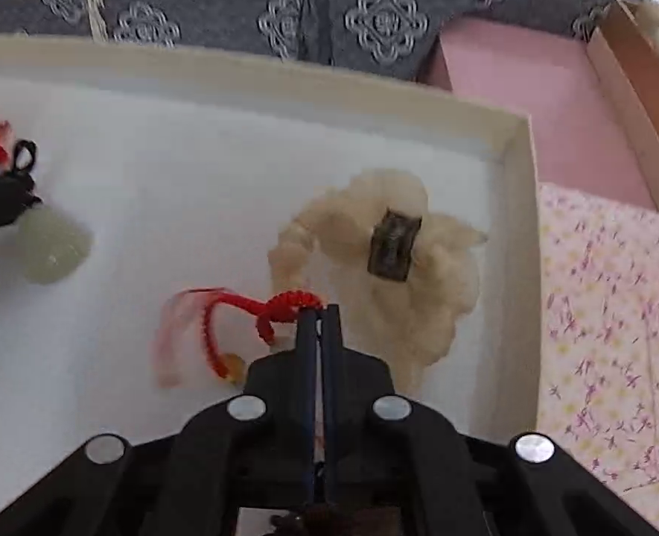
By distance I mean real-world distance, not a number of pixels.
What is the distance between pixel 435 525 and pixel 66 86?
256mm

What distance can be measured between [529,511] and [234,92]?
19.5 centimetres

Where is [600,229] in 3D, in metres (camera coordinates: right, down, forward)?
(0.127, -0.014, 0.189)

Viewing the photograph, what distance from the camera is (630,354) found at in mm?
162

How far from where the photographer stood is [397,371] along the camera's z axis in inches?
5.74

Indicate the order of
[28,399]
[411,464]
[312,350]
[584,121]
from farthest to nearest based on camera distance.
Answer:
[584,121] > [28,399] > [312,350] > [411,464]

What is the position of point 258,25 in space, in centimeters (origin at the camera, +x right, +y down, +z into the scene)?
(-7.6, -25.6, 43.6)

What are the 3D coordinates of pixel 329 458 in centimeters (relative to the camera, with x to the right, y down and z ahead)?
(0.0, 3.4, 7.6)

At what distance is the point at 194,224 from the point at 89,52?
0.366 feet

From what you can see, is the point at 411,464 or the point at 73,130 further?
the point at 73,130

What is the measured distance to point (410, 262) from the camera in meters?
0.156

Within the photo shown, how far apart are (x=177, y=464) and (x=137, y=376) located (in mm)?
93

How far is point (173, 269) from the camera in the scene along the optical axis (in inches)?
6.65

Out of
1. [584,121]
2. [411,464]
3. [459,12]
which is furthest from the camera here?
[459,12]

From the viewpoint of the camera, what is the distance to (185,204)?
0.182m

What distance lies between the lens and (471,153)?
0.633ft

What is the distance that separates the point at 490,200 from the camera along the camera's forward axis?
0.613ft

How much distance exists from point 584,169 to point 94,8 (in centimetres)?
52.1

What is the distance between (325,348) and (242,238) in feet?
0.277

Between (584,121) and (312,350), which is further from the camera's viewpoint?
(584,121)

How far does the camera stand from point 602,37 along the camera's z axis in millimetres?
371

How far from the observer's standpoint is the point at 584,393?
155mm

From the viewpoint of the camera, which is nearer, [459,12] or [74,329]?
[74,329]
